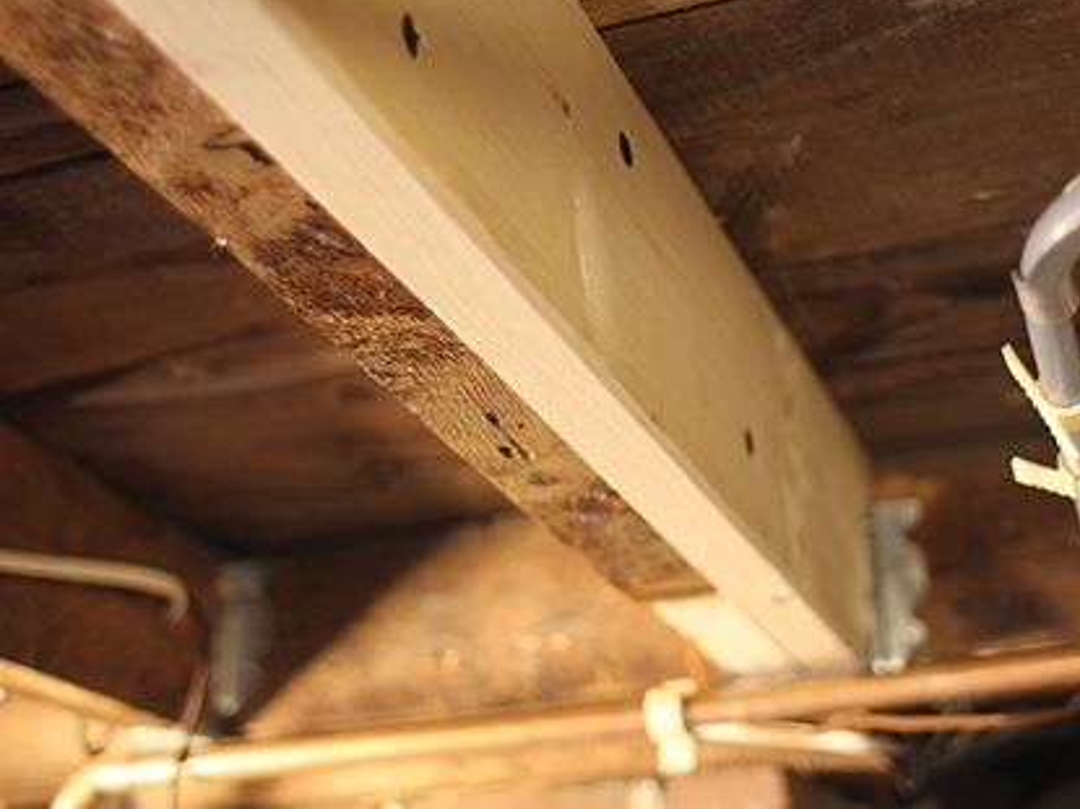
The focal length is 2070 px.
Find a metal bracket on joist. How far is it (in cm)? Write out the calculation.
Position in the image: (896, 583)
Edge pixels: (896, 500), (896, 672)
Size in the image = 672 - 500 = 172 px
Actual size ~ 11.5 cm
Distance = focal length * actual size / size in the image = 2070 * 11.5 / 172 = 138.4 cm
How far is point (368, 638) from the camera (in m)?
1.472
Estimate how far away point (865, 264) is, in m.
1.240
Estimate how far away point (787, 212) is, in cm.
119.3
